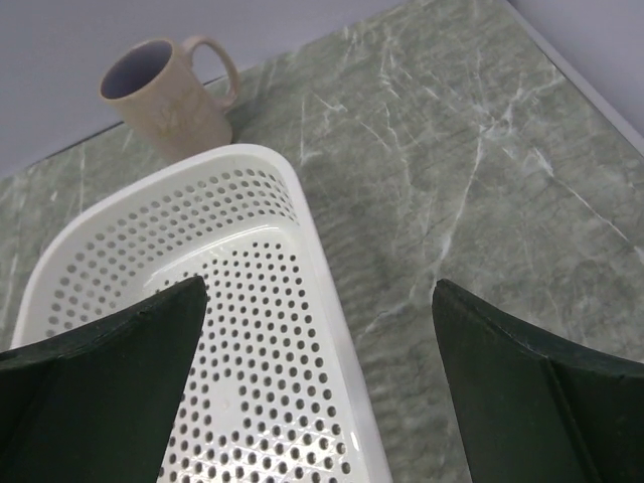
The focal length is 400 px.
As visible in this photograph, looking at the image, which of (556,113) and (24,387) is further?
(556,113)

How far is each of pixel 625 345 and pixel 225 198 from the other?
12.37 inches

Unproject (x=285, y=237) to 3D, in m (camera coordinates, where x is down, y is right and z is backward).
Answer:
(-0.001, -0.040, -0.361)

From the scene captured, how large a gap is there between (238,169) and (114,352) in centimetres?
25.3

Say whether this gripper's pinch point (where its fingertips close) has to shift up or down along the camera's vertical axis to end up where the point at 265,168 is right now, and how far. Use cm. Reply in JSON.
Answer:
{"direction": "up", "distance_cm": 7.4}

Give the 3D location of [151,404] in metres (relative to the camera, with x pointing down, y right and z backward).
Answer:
(0.045, -0.049, -0.107)

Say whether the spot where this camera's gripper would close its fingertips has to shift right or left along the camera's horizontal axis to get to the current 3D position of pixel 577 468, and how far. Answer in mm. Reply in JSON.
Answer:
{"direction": "right", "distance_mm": 47}

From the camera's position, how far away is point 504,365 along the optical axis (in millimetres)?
87

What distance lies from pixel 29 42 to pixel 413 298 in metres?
0.52

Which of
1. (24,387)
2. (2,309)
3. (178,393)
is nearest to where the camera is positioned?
(24,387)

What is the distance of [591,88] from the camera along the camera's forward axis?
0.35m

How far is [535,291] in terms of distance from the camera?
27.5 cm

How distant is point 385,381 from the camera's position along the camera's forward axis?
0.28m

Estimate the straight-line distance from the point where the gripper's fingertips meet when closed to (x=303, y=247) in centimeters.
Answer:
20.1

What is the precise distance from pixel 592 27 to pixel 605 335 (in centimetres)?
29.0

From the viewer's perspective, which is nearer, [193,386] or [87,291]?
[193,386]

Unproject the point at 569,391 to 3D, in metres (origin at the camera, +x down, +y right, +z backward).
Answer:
(0.025, 0.039, -0.063)

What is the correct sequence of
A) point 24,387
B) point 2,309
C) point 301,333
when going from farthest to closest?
point 2,309 > point 301,333 > point 24,387

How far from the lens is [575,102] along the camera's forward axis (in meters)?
0.34

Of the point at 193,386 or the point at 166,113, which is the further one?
the point at 166,113

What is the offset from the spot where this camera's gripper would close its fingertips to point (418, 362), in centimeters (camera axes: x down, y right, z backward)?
(6.8, 6.7, -12.7)

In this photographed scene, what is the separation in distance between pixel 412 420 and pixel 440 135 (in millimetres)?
248

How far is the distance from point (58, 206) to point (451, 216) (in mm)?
488

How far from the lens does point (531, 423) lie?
75 millimetres

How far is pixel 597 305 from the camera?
0.849 feet

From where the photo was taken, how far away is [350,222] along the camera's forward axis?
35.2 centimetres

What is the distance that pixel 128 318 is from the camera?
102 mm
